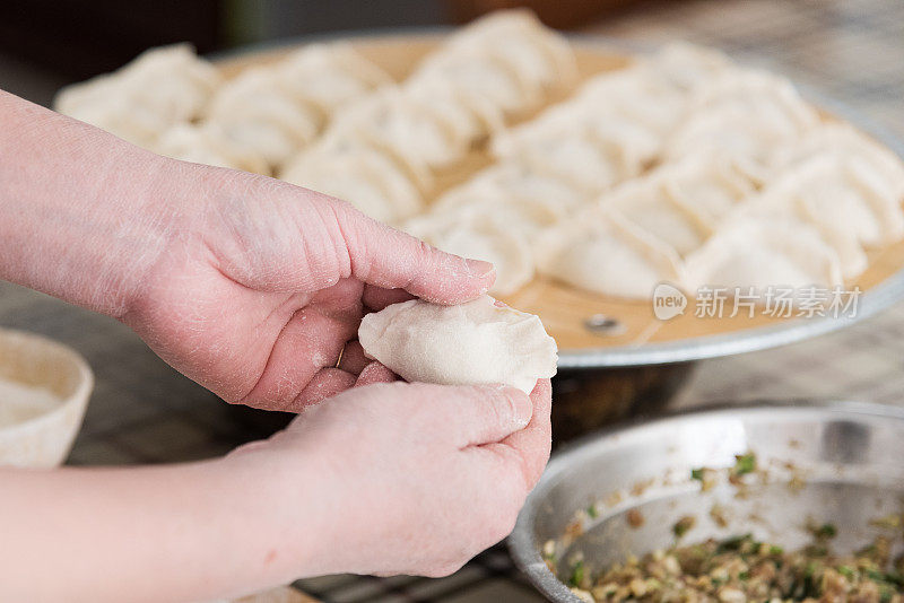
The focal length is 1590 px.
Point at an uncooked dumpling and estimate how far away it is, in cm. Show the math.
Location: (460, 343)
Endpoints: (358, 332), (555, 352)
Apparent size = sqrt((555 - 358)**2 + (352 - 332)**2) = 198 px
Physical size ~ 7.5 cm
Depth = focal length * physical size / apparent size = 1590 * 7.5 / 198 = 60.2 cm
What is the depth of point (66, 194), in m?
0.588
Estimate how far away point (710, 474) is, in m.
0.724
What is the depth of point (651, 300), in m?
0.881
